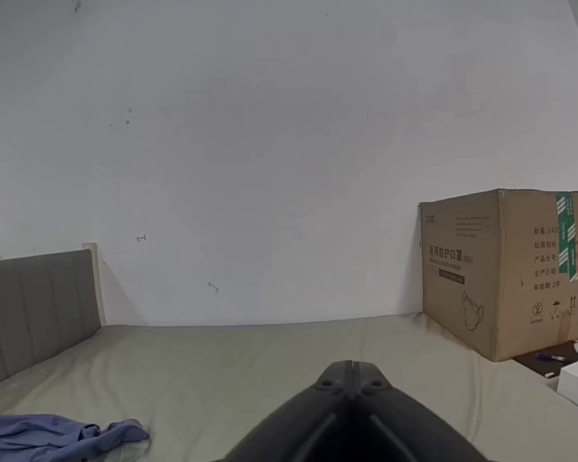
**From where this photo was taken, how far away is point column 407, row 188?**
1.26 meters

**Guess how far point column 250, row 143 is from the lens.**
1.30 meters

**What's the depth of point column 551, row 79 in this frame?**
1.19 meters

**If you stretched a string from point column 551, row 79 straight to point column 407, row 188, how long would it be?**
1.17 meters

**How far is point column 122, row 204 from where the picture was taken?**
1.33 meters

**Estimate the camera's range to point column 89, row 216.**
1.34 meters

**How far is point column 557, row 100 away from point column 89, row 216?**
2.54 meters

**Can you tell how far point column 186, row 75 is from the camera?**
1.31 meters

